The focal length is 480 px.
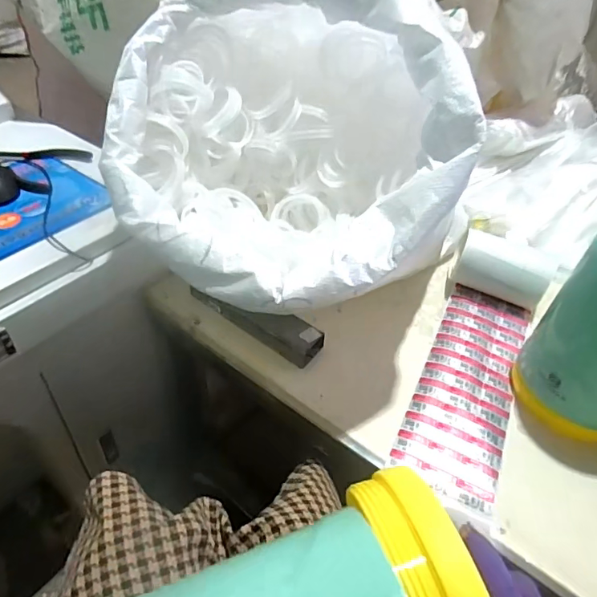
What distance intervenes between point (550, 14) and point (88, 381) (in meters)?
0.879

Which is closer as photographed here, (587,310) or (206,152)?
(587,310)

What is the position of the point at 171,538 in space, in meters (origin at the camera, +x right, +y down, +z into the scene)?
(-0.106, 0.199, 0.401)

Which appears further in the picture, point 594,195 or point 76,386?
point 594,195

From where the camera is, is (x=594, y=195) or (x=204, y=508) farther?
(x=594, y=195)

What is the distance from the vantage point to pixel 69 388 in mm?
663

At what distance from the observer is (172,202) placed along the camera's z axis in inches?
20.36

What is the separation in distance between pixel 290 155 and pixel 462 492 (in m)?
0.408

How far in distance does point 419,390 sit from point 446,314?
0.141 metres

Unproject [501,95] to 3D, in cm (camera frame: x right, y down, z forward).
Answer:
(34.5, -34.5, 82.5)

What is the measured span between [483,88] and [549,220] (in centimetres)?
25.0

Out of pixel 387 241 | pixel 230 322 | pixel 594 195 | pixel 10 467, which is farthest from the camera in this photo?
pixel 10 467

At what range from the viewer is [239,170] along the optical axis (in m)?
0.597

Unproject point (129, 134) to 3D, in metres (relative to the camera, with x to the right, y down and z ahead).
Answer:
(-0.173, -0.168, 0.478)

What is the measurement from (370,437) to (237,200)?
1.039 feet

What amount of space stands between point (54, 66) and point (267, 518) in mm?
1250

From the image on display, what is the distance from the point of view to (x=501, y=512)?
0.487m

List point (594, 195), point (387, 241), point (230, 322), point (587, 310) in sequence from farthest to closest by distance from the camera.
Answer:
point (594, 195), point (230, 322), point (587, 310), point (387, 241)

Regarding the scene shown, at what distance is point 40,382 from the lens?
615 millimetres

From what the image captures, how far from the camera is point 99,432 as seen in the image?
763mm

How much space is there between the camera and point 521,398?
58.8 centimetres

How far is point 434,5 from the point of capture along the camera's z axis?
0.725 metres

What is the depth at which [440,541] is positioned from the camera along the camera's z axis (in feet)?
0.841
